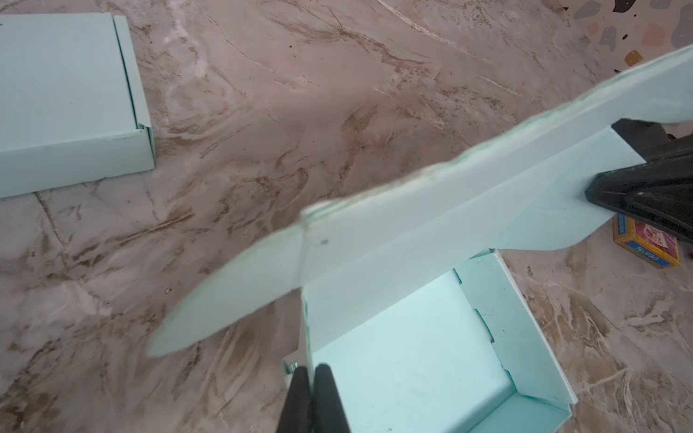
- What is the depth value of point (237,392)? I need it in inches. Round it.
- Roughly 8 in
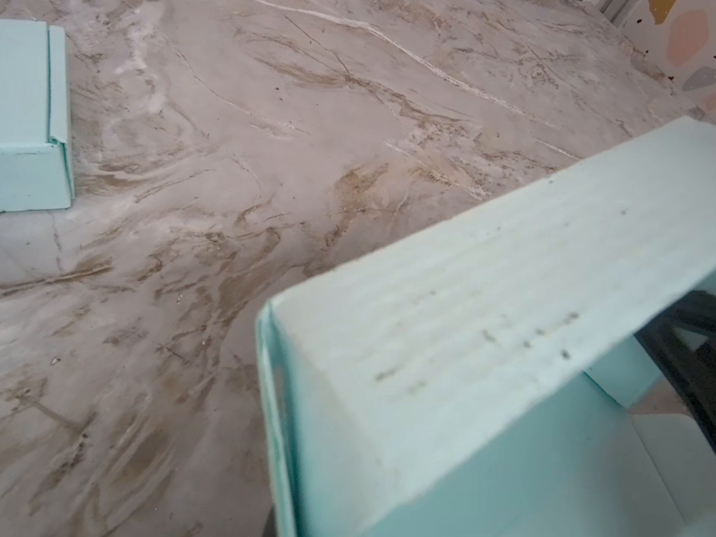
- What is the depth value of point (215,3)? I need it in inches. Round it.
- Roughly 16 in
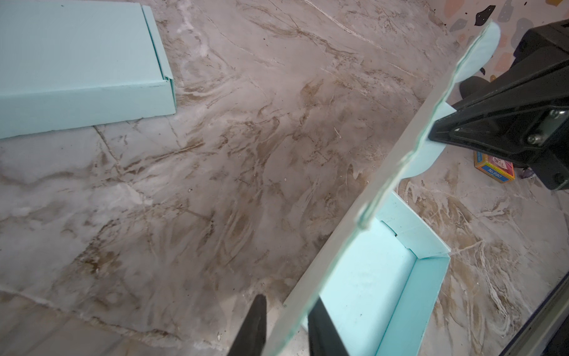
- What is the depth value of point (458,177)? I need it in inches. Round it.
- Roughly 13 in
